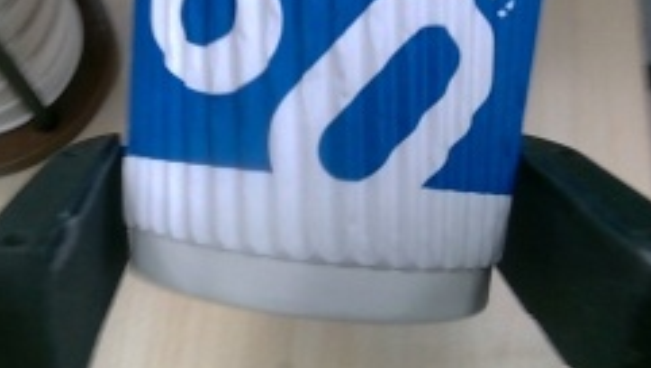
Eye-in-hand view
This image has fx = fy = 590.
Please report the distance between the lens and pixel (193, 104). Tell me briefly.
The range from the camera to pixel (193, 104) is 7.0 cm.
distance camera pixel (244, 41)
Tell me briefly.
From the lens, pixel (244, 41) is about 6.8 cm away.
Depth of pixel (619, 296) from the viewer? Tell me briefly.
Pixel (619, 296) lies at roughly 7.0 cm from the camera.
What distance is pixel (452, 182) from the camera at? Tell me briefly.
The range from the camera to pixel (452, 182) is 7.5 cm.
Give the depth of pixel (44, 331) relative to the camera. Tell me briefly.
Along the camera's viewing axis, pixel (44, 331) is 6.4 cm out.
